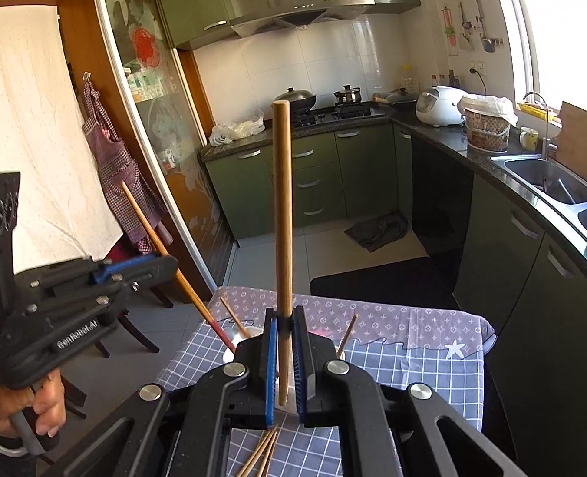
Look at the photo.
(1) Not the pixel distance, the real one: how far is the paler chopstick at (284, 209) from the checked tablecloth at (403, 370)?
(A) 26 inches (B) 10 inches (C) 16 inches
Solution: (C)
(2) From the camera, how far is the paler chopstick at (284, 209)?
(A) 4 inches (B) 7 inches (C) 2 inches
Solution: (A)
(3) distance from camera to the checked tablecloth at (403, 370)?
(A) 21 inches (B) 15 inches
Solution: (B)
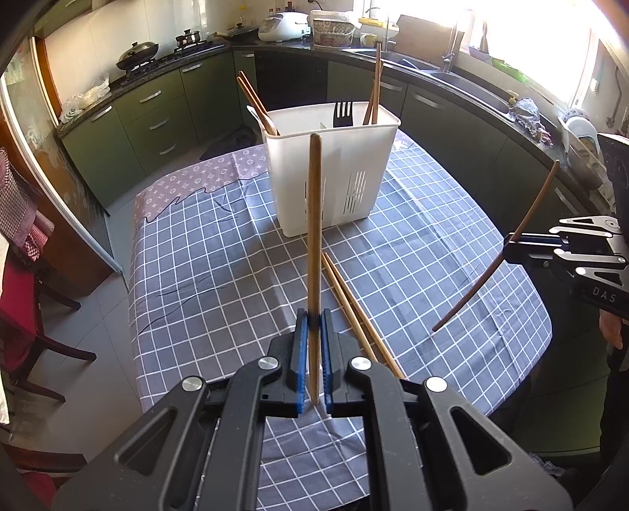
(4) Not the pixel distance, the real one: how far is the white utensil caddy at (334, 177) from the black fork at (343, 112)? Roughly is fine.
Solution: 3 inches
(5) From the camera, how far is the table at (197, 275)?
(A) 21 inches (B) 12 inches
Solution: (B)
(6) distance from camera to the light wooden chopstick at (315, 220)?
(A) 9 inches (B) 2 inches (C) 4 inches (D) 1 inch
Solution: (C)
